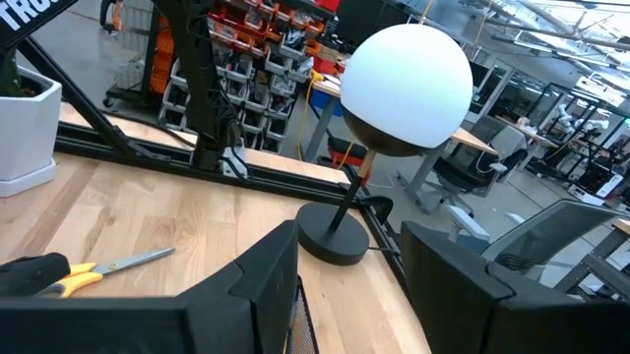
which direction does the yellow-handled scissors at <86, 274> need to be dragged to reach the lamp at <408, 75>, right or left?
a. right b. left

a

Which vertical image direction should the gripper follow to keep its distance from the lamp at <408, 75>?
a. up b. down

b

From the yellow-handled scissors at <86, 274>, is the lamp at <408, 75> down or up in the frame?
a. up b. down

a

